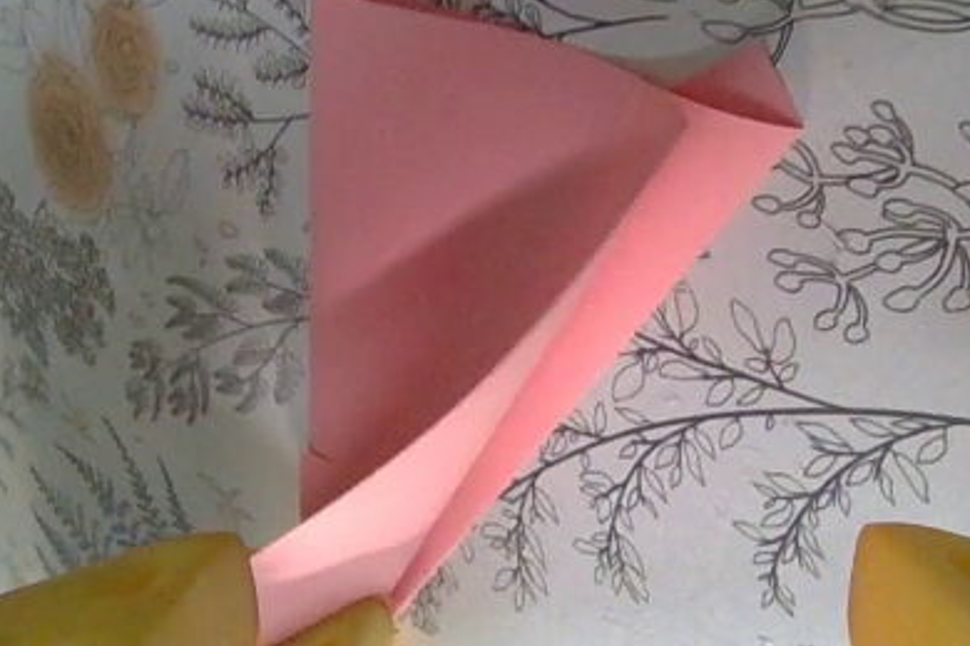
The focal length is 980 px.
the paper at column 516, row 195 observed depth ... 0.153 m
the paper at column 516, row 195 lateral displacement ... 0.005 m left
